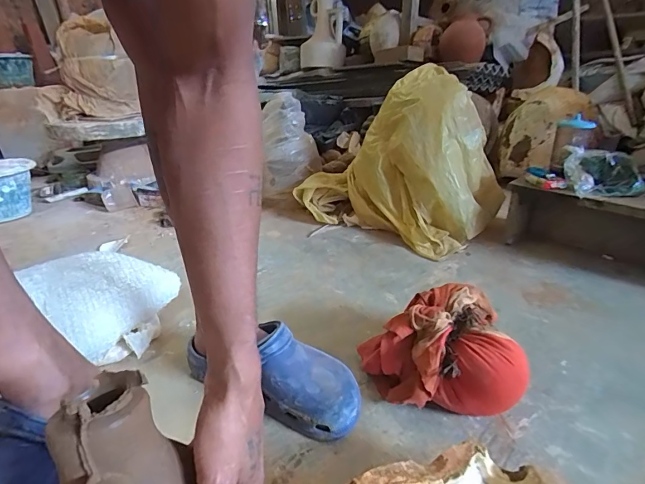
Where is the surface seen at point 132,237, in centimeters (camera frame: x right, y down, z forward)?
(-53.1, -1.2, 111.1)

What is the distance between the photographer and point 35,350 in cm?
42.0

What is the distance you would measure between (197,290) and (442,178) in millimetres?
780

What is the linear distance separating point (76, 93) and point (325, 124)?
1.012 meters

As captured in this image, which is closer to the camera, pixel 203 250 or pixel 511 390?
pixel 203 250

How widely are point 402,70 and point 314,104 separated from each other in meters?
0.456

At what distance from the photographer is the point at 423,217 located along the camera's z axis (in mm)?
1004

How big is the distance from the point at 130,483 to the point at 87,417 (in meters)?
0.056

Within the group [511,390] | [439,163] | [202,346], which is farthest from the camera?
[439,163]

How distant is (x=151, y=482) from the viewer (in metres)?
0.280

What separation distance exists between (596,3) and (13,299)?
8.471ft

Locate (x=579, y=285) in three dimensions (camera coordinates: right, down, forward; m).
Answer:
(0.532, 0.089, 0.822)

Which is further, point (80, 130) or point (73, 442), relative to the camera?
point (80, 130)

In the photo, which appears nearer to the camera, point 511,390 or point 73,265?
point 511,390

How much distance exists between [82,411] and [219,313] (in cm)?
10.8

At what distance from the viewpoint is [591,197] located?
2.823 feet

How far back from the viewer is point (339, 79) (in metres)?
2.100

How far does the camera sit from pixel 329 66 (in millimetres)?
2187

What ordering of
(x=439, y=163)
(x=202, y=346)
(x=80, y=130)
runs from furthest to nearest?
(x=80, y=130), (x=439, y=163), (x=202, y=346)

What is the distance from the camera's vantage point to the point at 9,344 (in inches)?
15.63

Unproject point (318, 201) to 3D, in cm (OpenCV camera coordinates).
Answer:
(-1.3, -12.1, 116.8)

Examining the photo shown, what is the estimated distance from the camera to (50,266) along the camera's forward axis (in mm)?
689

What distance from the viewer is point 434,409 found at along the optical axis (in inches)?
20.81
